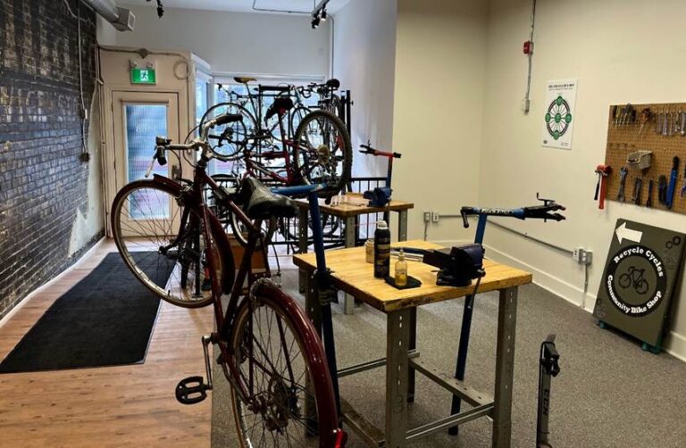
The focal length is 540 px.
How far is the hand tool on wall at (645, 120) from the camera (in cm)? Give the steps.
Endpoints: (645, 107), (642, 131)
Actual span ≈ 15.1 cm
Span in the image = √((645 - 642)² + (131 - 107)²) = 24 px
Depth = focal length · actual span / span in the image = 540 · 15.1 / 24 = 339.8 cm
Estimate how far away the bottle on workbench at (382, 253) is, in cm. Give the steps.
Endpoints: (382, 220), (382, 279)
Actual span ≈ 20.5 cm
Span in the image = 279 - 220 = 59 px
Depth = focal length · actual span / span in the image = 540 · 20.5 / 59 = 187.6 cm
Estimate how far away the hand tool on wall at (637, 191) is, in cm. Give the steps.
Endpoints: (638, 177), (636, 204)
Actual span ≈ 18.1 cm
Span in the image = √((638 - 636)² + (204 - 177)²) = 27 px
Depth = focal length · actual span / span in the image = 540 · 18.1 / 27 = 362.0 cm
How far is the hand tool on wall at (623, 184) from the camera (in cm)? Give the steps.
Endpoints: (624, 166), (620, 202)
Actual span ≈ 24.3 cm
Span in the image = √((624 - 620)² + (202 - 166)²) = 36 px
Depth = focal length · actual span / span in the image = 540 · 24.3 / 36 = 364.5 cm
